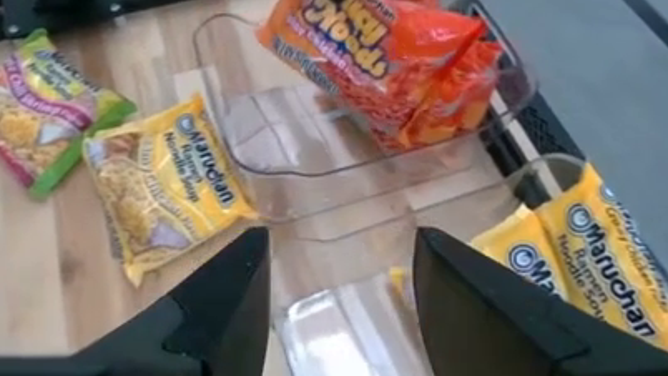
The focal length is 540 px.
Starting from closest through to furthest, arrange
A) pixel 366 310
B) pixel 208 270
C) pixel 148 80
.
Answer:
pixel 208 270 < pixel 366 310 < pixel 148 80

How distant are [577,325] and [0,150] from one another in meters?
0.501

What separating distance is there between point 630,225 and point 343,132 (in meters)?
0.254

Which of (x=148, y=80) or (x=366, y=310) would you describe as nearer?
(x=366, y=310)

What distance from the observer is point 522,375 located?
68 millimetres

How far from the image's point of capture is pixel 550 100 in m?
1.677

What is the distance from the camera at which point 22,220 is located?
1.482 feet

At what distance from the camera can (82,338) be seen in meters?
0.411

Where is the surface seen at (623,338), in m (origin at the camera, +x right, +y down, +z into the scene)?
(0.034, 0.018, 0.068)

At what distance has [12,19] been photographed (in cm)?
52.7

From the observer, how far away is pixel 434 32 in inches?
15.93

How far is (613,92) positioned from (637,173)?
0.293 m

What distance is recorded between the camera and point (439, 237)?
10.4 cm

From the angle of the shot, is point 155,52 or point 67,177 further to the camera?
point 155,52

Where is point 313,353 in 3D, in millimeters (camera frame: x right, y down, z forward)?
(-17, 128, 425)

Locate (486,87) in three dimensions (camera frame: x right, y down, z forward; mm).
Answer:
(127, -85, 462)

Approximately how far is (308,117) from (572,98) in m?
1.395

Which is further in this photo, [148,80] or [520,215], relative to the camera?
[148,80]

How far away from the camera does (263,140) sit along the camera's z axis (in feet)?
1.686

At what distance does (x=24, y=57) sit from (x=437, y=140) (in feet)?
1.303

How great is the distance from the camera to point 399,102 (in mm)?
427

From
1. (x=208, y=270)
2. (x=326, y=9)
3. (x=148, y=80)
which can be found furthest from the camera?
(x=148, y=80)

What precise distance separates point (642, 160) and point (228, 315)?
5.809 feet
